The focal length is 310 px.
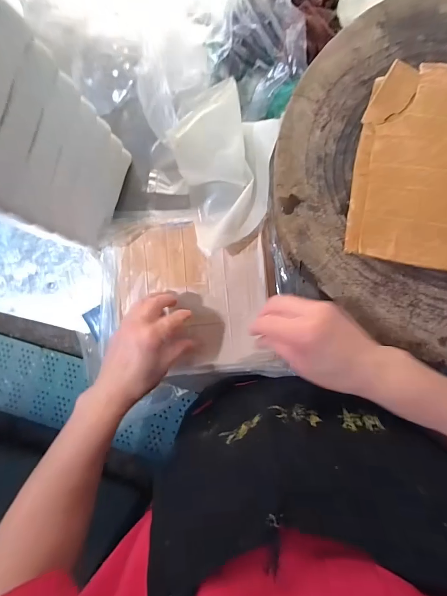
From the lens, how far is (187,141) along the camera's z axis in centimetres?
33.4

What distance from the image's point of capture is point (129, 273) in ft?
1.451

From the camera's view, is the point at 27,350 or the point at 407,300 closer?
the point at 407,300

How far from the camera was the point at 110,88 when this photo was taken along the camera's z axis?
477mm

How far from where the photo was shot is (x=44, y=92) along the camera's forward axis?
28.7cm

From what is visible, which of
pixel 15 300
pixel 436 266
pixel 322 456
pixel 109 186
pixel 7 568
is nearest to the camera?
pixel 322 456

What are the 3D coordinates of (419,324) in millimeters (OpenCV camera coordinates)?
(198, 27, 318)

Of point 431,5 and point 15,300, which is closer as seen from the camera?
point 431,5

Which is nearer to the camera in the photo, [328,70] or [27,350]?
[328,70]

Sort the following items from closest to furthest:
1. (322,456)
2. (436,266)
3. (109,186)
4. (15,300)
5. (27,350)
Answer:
(322,456), (436,266), (109,186), (15,300), (27,350)

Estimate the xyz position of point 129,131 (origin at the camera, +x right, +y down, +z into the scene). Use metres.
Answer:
(-0.143, -0.254, 0.479)

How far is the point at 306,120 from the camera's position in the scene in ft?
1.126

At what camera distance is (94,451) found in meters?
0.306

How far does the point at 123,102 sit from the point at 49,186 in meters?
0.234

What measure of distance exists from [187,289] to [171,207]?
140mm

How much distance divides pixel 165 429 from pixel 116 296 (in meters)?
0.192

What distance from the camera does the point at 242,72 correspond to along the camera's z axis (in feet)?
1.454

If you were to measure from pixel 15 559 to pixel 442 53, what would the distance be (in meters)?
0.625

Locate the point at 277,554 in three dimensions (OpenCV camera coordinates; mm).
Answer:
(28, 133, 163)

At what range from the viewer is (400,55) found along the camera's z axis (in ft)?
1.099

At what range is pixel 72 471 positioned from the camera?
11.50 inches

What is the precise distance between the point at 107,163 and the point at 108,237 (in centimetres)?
9.5

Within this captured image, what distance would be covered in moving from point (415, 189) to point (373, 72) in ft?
0.451
